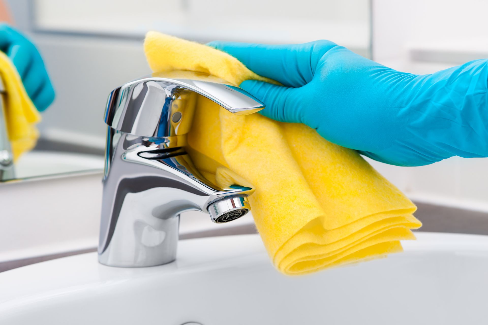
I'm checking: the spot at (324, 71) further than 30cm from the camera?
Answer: yes
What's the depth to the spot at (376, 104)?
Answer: That's 48.6cm.
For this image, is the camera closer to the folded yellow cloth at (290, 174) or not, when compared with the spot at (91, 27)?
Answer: yes
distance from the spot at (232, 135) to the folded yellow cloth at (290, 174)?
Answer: My estimate is 4.6cm.
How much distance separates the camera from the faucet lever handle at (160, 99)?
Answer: It's about 51.8cm away.
